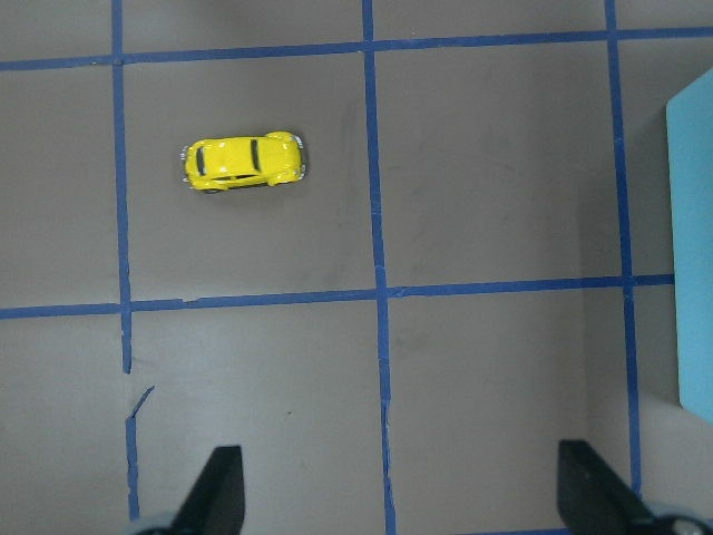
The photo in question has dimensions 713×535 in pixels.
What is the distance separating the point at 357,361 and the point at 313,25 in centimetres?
32.9

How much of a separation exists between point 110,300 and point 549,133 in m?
0.455

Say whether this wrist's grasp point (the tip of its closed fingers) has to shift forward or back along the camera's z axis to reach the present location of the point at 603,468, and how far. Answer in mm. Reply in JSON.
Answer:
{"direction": "back", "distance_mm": 33}

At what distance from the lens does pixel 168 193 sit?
498 mm

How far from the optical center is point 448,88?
0.500m

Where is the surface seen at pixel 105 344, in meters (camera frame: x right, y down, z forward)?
(-0.249, 0.078, 0.496)

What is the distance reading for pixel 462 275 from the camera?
499 millimetres

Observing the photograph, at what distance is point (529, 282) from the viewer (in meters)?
0.499

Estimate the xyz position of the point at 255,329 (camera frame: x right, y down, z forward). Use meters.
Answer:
(-0.104, 0.063, 0.497)

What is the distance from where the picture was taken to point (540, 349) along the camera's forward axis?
499 mm

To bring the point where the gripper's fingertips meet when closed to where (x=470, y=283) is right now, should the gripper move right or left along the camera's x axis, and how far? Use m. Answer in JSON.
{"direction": "right", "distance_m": 0.093}

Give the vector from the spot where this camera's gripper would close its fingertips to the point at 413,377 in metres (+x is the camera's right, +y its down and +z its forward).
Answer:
(0.038, 0.049, 0.338)

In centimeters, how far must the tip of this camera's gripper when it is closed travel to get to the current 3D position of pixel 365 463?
36.2

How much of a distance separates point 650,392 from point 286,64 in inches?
18.73

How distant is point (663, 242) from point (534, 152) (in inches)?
6.05

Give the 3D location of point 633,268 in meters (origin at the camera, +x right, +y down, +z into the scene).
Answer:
(0.262, 0.004, 0.500)

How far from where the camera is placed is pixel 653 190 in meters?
0.500

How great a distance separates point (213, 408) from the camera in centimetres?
49.6

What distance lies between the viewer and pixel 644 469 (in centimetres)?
49.8

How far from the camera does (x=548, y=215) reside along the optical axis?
1.640 ft

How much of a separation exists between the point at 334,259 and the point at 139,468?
27.6 cm

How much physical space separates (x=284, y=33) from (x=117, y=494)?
0.474 metres
